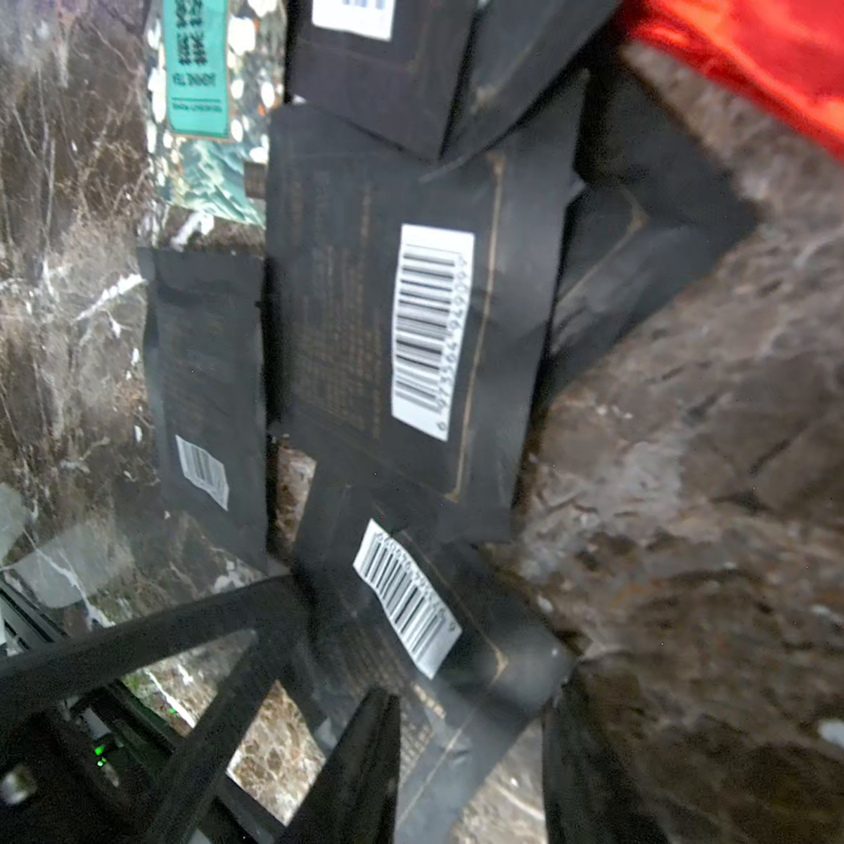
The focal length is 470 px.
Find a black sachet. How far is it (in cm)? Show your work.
Pixel: (411, 607)
Opposite edges: (296, 543), (498, 762)
Size in the image = √((498 − 296)² + (762 − 543)²) = 298 px
Physical size ≈ 7.7 cm
Depth = focal length × physical size ÷ size in the image = 470 × 7.7 ÷ 298 = 12.1 cm
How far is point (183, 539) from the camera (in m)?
0.19
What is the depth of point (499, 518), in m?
0.09
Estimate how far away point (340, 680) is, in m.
0.14
